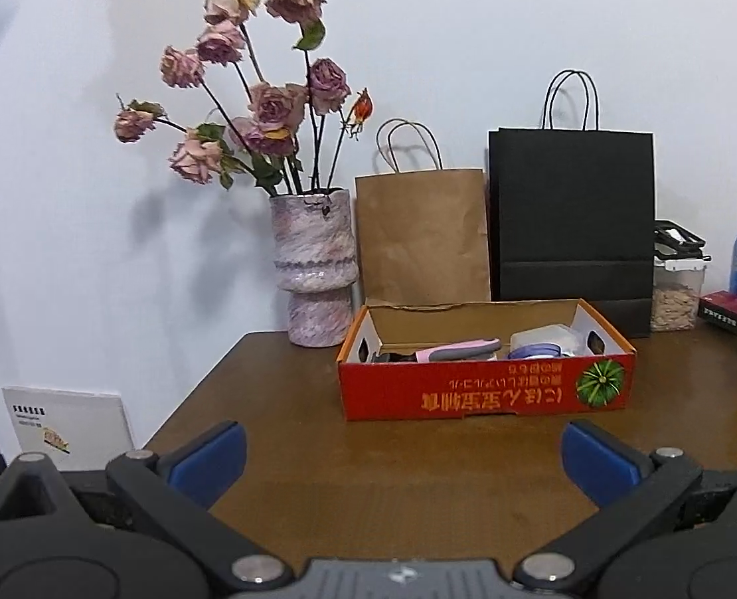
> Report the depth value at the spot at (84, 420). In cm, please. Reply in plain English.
The spot at (84, 420) sits about 102.3 cm away.
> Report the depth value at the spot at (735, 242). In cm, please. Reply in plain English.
The spot at (735, 242) sits about 77.4 cm away.
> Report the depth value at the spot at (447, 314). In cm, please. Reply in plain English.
The spot at (447, 314) sits about 74.0 cm away.
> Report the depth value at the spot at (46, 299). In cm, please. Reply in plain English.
The spot at (46, 299) sits about 96.4 cm away.
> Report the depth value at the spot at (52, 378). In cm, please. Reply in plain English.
The spot at (52, 378) sits about 101.9 cm away.
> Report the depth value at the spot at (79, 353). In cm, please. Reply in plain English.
The spot at (79, 353) sits about 99.1 cm away.
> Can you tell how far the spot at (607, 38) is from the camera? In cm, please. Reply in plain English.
Estimated at 71.4 cm.
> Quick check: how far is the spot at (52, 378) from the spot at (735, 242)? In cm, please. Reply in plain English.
That's roughly 153.7 cm.
